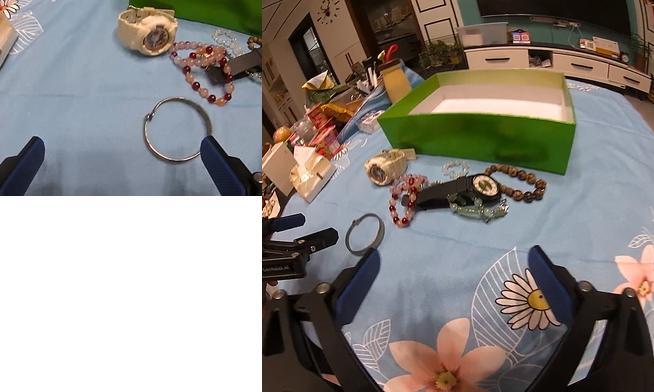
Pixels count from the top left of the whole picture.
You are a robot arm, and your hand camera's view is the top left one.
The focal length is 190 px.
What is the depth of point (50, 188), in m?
0.127
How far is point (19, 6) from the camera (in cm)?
23.8
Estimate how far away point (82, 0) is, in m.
0.244
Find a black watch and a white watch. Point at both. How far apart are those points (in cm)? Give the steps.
Black watch: pixel (242, 64), depth ≈ 17.6 cm
White watch: pixel (148, 31), depth ≈ 17.0 cm
Gap across the image ≈ 11.0 cm
Depth gap = 17.6 − 17.0 = 0.6 cm
Straight-line distance = √(gap across the image² + depth gap²) = √(11.0² + 0.6²) = 11.0 cm
